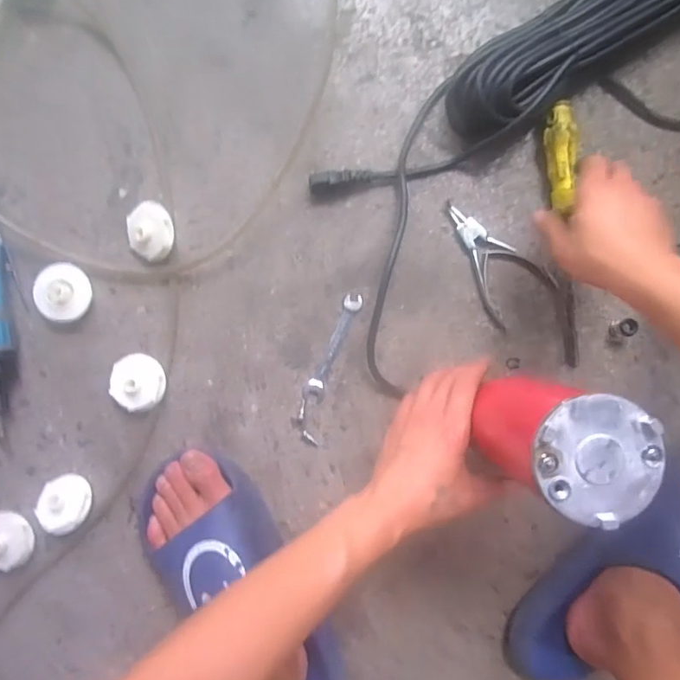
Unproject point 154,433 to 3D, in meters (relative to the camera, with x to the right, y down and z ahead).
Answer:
(-0.187, 0.095, 0.518)

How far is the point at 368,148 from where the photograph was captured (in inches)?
21.05

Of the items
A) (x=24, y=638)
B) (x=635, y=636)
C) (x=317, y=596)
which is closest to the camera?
(x=317, y=596)

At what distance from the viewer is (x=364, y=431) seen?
526 mm

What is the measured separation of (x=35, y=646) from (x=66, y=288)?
36.6 cm

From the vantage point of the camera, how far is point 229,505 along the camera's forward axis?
0.488m

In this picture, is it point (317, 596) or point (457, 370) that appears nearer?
point (317, 596)

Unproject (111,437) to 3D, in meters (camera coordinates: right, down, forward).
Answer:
(-0.233, 0.099, 0.522)

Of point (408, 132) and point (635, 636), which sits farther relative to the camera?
point (408, 132)

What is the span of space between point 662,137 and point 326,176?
0.358 m

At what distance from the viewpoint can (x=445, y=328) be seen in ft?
1.751

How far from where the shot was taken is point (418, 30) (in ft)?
1.770

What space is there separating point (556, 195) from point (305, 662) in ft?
1.737

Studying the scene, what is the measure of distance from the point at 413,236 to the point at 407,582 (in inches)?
14.10

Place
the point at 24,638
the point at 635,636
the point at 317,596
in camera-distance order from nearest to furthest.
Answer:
the point at 317,596
the point at 635,636
the point at 24,638

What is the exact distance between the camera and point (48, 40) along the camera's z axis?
539 mm

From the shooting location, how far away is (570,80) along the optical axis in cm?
49.6

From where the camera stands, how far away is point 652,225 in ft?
1.247

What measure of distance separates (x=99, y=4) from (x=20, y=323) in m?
0.340

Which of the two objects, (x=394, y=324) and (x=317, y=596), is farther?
(x=394, y=324)

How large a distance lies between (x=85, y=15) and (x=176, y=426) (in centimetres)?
43.6

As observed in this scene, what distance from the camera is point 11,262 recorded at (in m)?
0.516

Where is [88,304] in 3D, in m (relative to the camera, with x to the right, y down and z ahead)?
(-0.256, -0.036, 0.523)
